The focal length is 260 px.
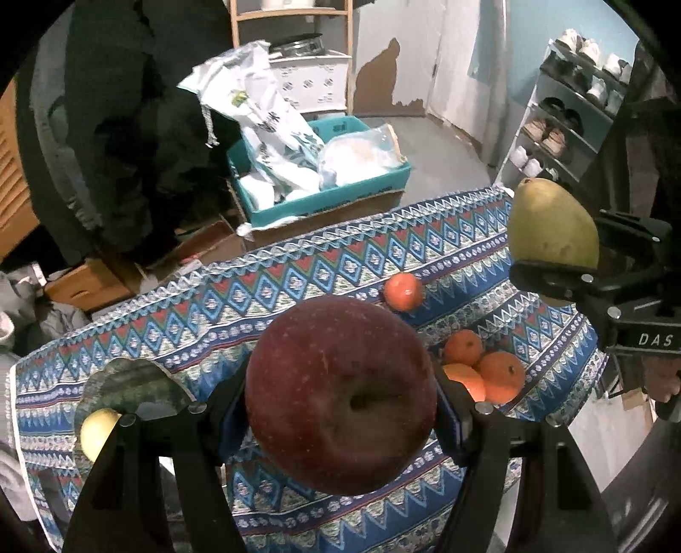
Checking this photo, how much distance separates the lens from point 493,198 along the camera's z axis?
0.420m

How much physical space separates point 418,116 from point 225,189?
5.207 ft

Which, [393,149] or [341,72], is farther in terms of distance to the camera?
[341,72]

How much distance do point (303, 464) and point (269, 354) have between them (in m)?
0.034

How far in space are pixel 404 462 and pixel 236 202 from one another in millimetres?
502

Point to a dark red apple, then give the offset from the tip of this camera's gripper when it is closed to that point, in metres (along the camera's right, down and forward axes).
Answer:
[341, 396], offset (0.001, -0.004, -0.061)

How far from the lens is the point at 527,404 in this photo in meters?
0.239

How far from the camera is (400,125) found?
1.389m

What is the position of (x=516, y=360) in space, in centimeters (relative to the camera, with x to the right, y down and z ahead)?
(19.8, 8.2, 23.5)

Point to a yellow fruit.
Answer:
[100, 430]

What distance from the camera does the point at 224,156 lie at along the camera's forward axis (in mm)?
465

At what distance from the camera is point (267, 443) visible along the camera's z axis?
0.064 metres

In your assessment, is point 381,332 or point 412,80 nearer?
point 381,332

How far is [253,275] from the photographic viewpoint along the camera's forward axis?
0.306 metres

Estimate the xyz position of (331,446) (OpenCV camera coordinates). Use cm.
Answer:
(-0.2, 4.4, 6.2)

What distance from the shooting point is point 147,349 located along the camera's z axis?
0.260 meters

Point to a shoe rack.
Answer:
(566, 119)

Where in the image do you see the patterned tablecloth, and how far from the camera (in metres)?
(298, 289), 0.309 metres

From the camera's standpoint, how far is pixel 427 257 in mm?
358

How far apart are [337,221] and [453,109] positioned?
5.034 ft

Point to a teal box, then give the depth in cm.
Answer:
(324,196), 44.3 cm

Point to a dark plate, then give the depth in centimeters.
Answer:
[128, 387], 23.4 centimeters

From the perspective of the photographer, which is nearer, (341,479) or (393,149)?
(341,479)
